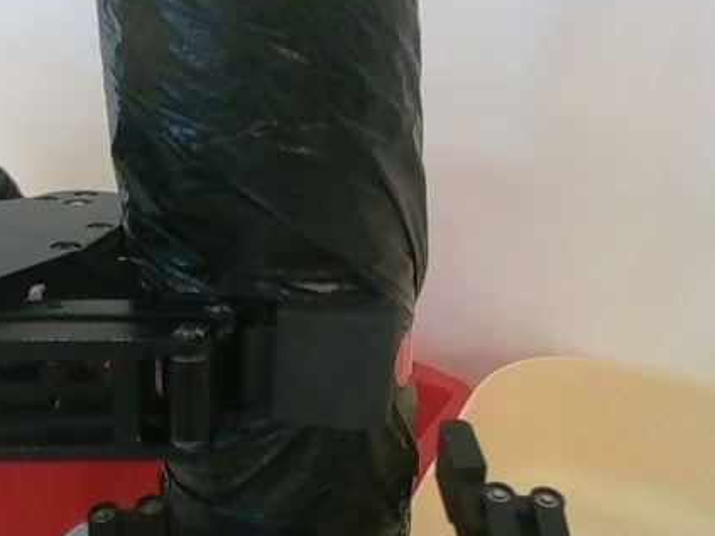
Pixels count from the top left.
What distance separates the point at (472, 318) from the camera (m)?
0.355 m.
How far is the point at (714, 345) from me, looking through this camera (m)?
0.305 m.
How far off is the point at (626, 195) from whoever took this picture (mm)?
297 mm.
